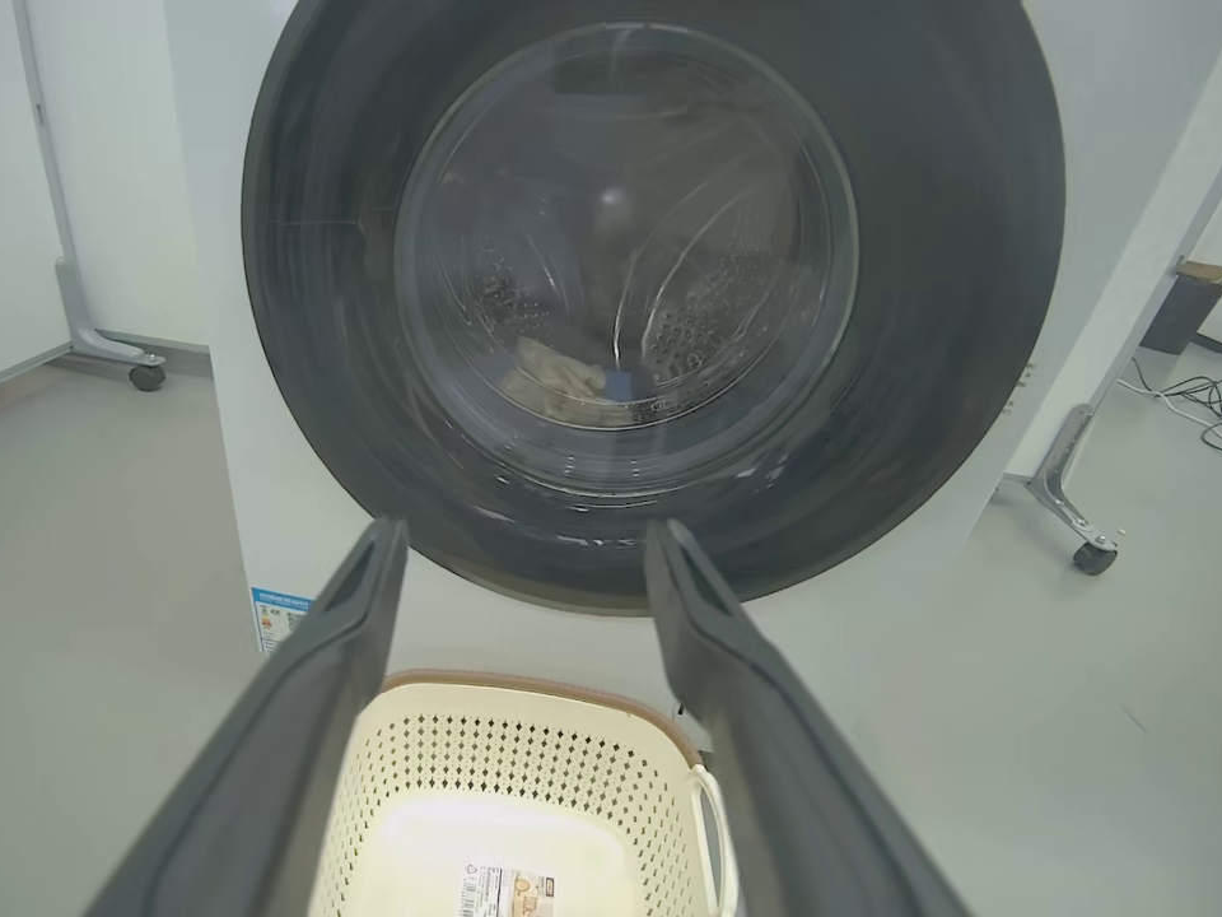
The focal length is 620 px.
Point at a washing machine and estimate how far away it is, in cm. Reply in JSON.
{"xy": [634, 246], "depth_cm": 42.6}
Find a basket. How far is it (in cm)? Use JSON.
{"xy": [527, 791], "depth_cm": 56.6}
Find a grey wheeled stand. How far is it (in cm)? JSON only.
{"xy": [1099, 552], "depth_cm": 98.5}
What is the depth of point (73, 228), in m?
1.149
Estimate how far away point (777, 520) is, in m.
0.427
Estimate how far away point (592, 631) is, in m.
0.553
